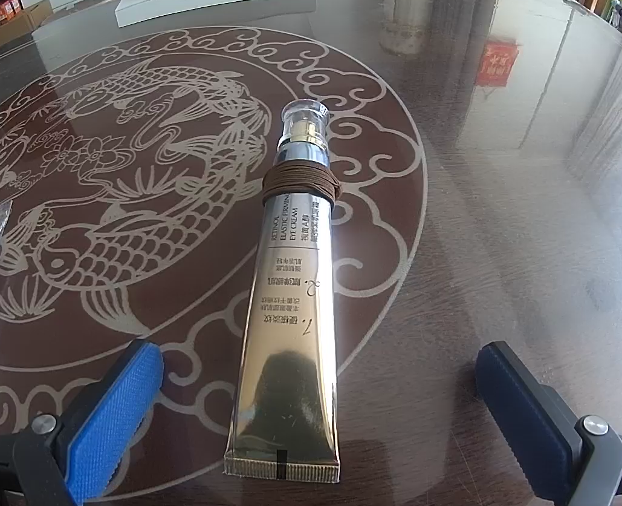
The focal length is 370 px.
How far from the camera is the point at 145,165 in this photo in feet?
0.549

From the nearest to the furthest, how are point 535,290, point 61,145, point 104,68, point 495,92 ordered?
1. point 535,290
2. point 61,145
3. point 495,92
4. point 104,68

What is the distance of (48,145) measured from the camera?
0.183 meters

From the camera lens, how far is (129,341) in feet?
0.389

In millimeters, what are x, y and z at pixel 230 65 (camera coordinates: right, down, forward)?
(-54, -123, 220)

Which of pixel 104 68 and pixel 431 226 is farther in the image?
pixel 104 68

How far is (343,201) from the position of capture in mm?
152

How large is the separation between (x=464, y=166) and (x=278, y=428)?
0.141m

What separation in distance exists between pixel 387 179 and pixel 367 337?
0.073 meters

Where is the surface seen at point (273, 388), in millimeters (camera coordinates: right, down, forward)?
(-10, 35, 91)

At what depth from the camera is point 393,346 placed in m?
0.118

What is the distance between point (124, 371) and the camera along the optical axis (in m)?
0.089

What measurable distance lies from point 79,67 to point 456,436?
1.160ft

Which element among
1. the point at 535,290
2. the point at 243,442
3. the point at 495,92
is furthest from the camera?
the point at 495,92

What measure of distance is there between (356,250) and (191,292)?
63 millimetres

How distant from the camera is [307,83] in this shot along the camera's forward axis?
203 mm

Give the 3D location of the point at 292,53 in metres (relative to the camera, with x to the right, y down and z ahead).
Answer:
(-0.013, -0.134, 0.227)

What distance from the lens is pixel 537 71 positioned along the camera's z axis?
0.746 feet

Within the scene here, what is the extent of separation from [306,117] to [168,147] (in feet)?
0.243

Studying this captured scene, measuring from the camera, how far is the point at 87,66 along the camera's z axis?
241 millimetres

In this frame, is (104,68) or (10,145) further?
(104,68)

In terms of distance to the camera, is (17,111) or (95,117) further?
(17,111)

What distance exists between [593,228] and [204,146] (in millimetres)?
197
